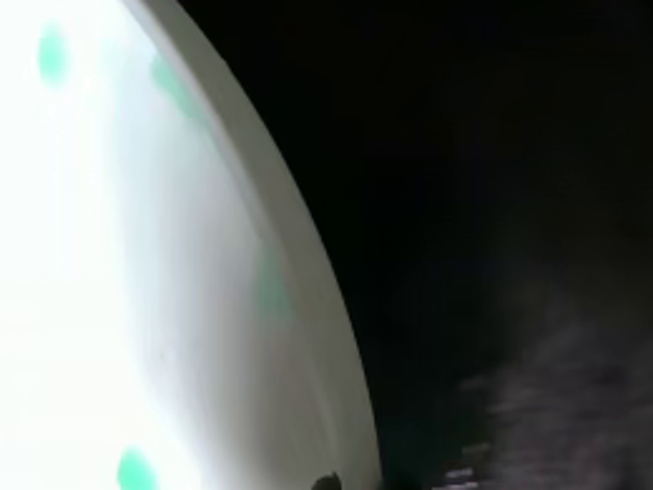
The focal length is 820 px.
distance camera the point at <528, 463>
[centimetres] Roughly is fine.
19 centimetres, roughly.
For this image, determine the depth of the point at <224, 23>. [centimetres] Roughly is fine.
About 19 centimetres.
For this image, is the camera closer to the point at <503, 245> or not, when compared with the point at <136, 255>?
Nope
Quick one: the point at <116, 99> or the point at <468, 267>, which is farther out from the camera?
Farther: the point at <468, 267>
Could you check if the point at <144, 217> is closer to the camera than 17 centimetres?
Yep
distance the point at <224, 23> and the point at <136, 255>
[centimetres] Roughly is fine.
Estimated: 9 centimetres.
